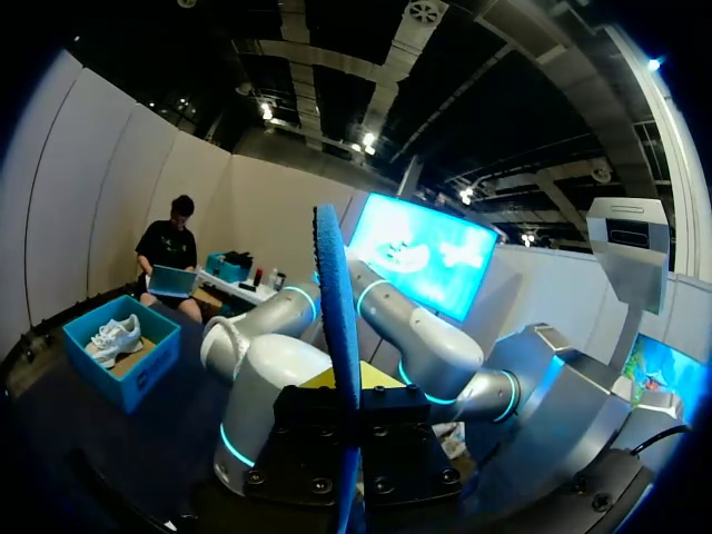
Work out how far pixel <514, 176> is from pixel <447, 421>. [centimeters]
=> 550.5 centimeters
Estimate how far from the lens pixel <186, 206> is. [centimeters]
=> 148.0 centimeters
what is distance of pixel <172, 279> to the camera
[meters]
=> 1.265 meters
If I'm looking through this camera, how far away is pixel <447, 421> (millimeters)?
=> 338 millimeters
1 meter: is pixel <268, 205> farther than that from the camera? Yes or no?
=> yes
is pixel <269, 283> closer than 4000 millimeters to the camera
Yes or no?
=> yes
